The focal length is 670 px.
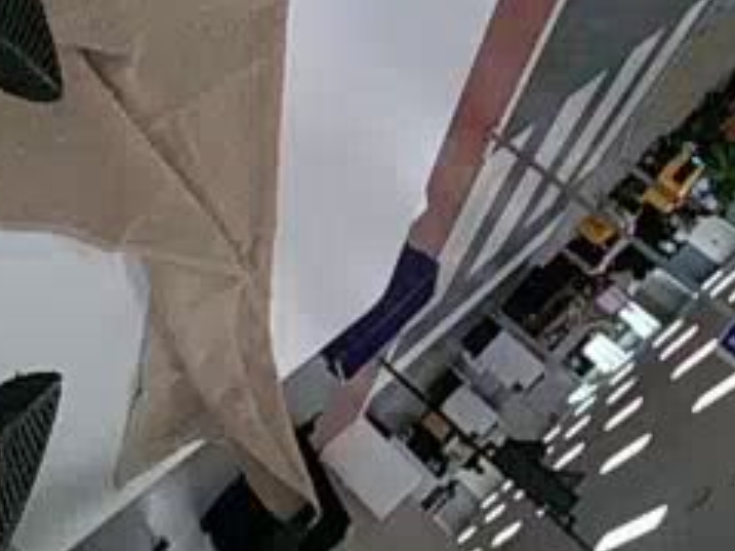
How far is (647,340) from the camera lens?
9.71 metres

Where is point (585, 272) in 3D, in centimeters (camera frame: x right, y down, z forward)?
(298.8, -5.9, 949.6)

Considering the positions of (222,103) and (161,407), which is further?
(161,407)

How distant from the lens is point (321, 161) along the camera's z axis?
0.61 m

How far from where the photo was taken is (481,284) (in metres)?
7.21

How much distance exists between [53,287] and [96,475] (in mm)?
344

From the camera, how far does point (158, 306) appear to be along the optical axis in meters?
0.53

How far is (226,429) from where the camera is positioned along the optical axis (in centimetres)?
74.7

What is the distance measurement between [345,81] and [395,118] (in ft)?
0.40

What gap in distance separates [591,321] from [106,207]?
32.114 feet

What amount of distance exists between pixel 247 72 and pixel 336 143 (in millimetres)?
209

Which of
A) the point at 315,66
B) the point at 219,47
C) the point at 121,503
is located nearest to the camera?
the point at 219,47

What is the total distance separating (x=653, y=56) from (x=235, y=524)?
196.11 inches

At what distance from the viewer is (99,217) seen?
15.73 inches

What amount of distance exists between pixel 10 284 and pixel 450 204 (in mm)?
3953

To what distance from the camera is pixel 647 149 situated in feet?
31.32

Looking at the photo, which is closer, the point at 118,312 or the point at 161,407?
the point at 118,312

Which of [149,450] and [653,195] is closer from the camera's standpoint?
[149,450]

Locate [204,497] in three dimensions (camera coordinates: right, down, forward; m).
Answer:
(-1.117, 1.504, 4.538)

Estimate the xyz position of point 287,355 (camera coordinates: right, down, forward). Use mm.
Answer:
(-112, 109, 923)

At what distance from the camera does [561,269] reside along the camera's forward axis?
9.53m

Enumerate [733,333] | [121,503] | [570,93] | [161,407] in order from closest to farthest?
[161,407]
[121,503]
[733,333]
[570,93]

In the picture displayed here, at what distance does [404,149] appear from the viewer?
2.390 feet
